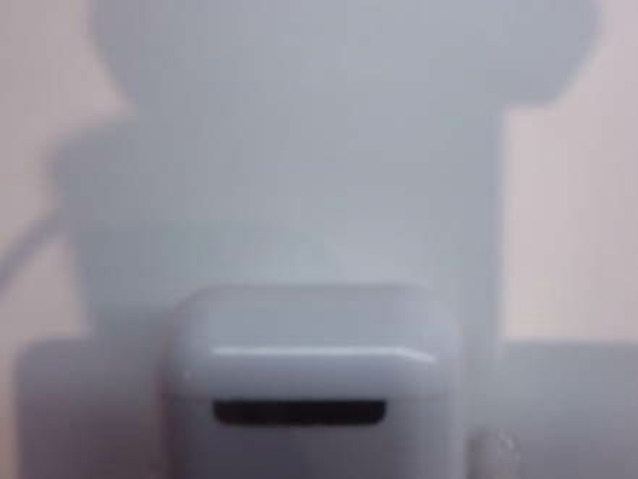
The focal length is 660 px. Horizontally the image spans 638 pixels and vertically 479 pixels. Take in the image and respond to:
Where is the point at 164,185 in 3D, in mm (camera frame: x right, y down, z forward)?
(-26, -9, 114)

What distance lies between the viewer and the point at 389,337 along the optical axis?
0.088 m

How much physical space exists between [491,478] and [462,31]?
7.2 cm

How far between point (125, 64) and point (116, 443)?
6.5 cm

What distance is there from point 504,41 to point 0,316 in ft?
0.320

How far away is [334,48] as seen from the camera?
0.109 meters

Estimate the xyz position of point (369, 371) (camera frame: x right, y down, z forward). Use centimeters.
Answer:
(0.7, 1.7, 8.6)

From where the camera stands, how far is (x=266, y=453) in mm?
85

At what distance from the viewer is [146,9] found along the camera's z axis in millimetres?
112

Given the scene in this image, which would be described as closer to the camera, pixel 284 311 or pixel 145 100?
pixel 284 311

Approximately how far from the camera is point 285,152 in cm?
11.1

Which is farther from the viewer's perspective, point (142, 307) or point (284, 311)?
point (142, 307)

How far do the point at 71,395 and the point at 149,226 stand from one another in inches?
1.30

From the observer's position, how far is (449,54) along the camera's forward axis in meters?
0.107

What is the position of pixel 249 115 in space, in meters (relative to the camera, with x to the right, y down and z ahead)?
(-0.012, -0.021, 0.112)

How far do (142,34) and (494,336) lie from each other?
78 millimetres

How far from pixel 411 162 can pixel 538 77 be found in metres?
0.025

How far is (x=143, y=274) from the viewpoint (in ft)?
0.382

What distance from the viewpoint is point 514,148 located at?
0.107 metres

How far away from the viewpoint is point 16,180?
117 mm
